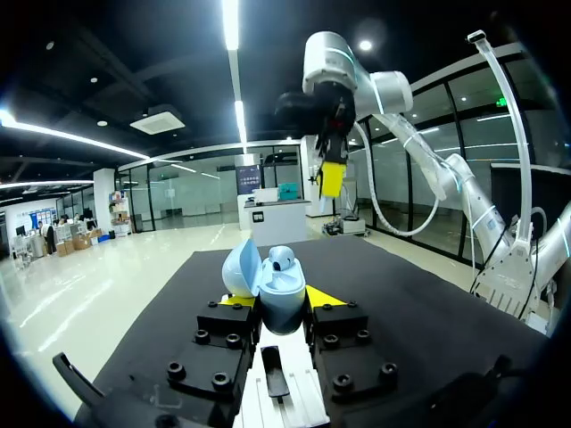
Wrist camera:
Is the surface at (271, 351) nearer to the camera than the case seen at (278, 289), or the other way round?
The case seen at (278, 289)
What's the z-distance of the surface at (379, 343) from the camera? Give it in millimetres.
Approximately 197 mm
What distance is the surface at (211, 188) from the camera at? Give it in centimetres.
Approximately 483.5 cm
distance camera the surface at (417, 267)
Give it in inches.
Approximately 16.0 in
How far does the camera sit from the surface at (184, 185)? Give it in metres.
Approximately 4.666 m
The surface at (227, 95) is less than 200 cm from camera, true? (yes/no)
No
